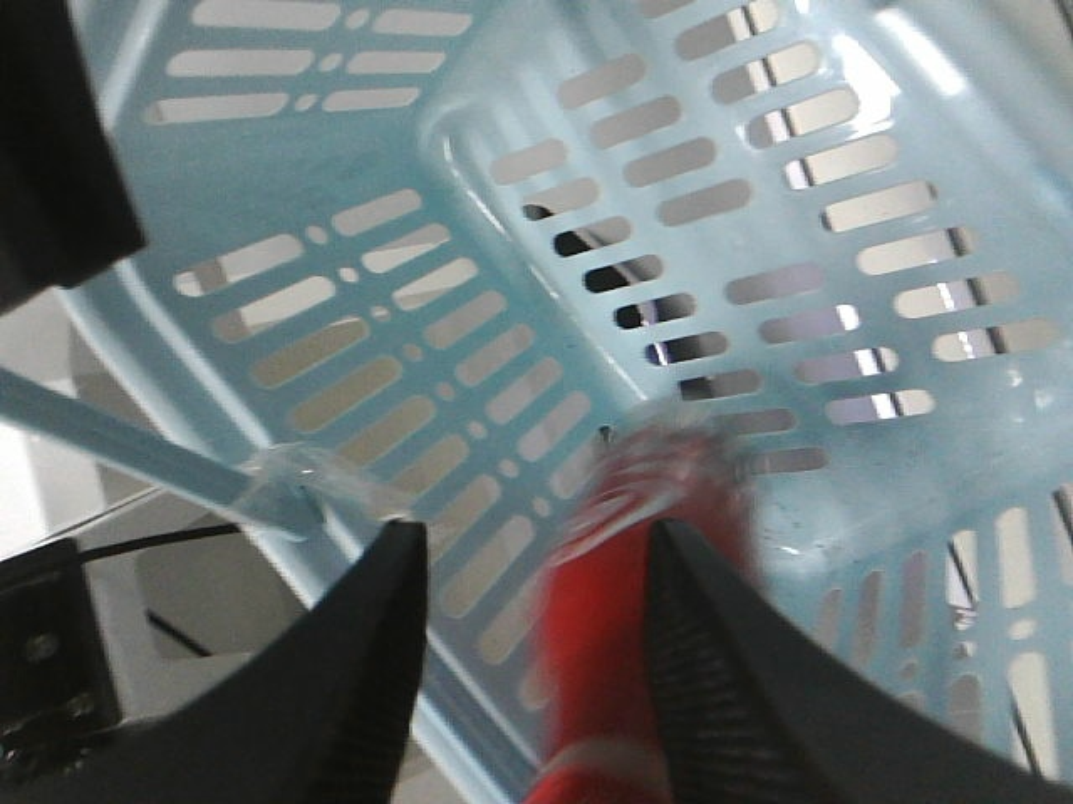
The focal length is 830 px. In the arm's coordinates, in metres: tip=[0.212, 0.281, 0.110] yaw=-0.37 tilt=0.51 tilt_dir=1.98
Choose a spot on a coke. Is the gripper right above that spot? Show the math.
Coke: pixel (612, 637)
Where the gripper would land: (664, 497)
Offset right in the image: about 0.000 m
Offset up in the image: about -0.019 m
Image right, in the arm's axes = (cos(yaw), sin(yaw)) = (cos(-0.37), sin(-0.37)) = (0.932, -0.362)
Image up, in the arm's axes = (-sin(yaw), cos(yaw)) = (0.362, 0.932)
Move = offset right * image right + offset up * image up = 0.000 * (0.932, -0.362) + (-0.019) * (0.362, 0.932) = (-0.007, -0.018) m
New position = tip + move = (0.212, 0.281) + (-0.007, -0.018) = (0.205, 0.263) m
Length of the move = sqrt((-0.007)^2 + (-0.018)^2) = 0.019 m
Lined up (within 0.02 m)? 0.019 < 0.02, so yes
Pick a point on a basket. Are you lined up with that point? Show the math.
Basket: pixel (337, 201)
Where the gripper would land: (664, 497)
Offset right in the image: about -0.141 m
Offset up in the image: about 0.093 m
Image right, in the arm's axes = (cos(yaw), sin(yaw)) = (cos(-0.37), sin(-0.37)) = (0.932, -0.362)
Image up, in the arm's axes = (-sin(yaw), cos(yaw)) = (0.362, 0.932)
Move = offset right * image right + offset up * image up = -0.141 * (0.932, -0.362) + 0.093 * (0.362, 0.932) = (-0.098, 0.138) m
New position = tip + move = (0.212, 0.281) + (-0.098, 0.138) = (0.114, 0.419) m
Length of the move = sqrt((-0.098)^2 + 0.138^2) = 0.169 m
Lined up (within 0.02 m)? 0.169 >= 0.02, so no
